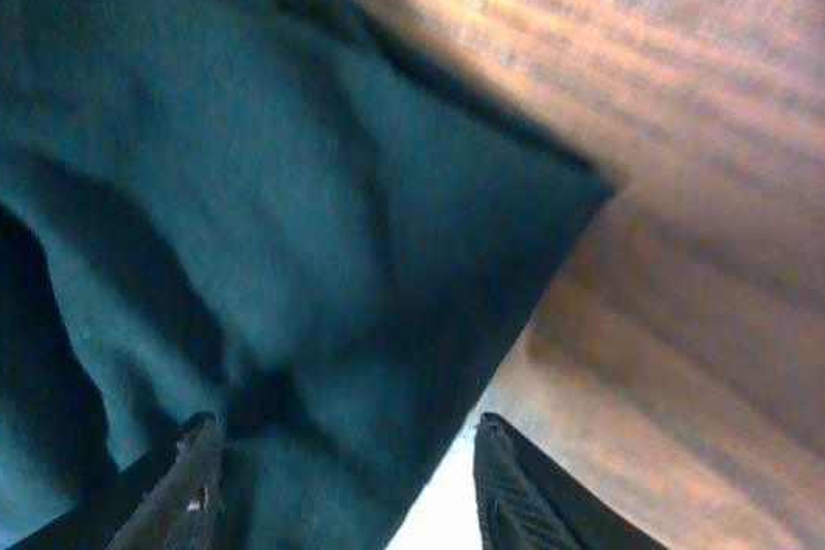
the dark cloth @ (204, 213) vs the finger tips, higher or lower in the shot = higher
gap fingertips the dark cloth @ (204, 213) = 0.077 meters
